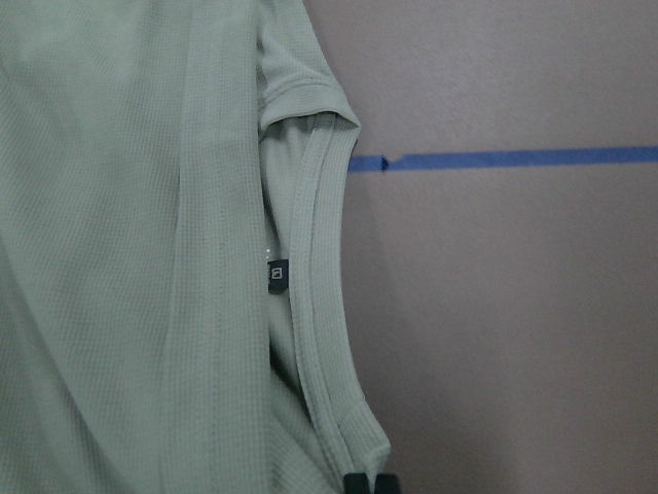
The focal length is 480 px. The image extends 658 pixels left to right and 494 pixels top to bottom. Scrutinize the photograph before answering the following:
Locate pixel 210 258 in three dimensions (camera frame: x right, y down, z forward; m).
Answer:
(-0.055, 0.006, 0.219)

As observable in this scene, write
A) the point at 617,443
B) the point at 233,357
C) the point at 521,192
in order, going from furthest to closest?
the point at 521,192 > the point at 617,443 > the point at 233,357

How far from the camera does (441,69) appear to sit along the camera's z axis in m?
0.280

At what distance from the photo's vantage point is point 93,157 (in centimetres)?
25.1

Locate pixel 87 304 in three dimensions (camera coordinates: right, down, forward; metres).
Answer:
(-0.110, 0.027, 0.216)

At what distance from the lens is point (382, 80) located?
0.912ft

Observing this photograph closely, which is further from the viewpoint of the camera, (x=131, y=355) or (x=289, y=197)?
(x=289, y=197)

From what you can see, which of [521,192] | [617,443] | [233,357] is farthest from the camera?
[521,192]

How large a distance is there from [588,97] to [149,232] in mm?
254

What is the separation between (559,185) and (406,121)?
0.295 feet

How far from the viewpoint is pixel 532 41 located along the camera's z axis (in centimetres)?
28.6

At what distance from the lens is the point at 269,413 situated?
18.0cm

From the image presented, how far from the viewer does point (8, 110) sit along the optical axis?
25.7cm

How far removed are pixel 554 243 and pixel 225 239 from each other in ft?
0.549

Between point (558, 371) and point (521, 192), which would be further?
point (521, 192)

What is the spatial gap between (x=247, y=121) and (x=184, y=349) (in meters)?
0.119

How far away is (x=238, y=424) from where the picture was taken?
0.583 feet

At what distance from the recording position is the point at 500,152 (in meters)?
0.263

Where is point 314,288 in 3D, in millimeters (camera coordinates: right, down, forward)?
(-7, 19, 211)

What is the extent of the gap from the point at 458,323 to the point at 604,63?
0.600 ft

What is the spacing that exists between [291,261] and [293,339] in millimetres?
35

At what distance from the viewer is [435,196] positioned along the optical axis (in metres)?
0.252
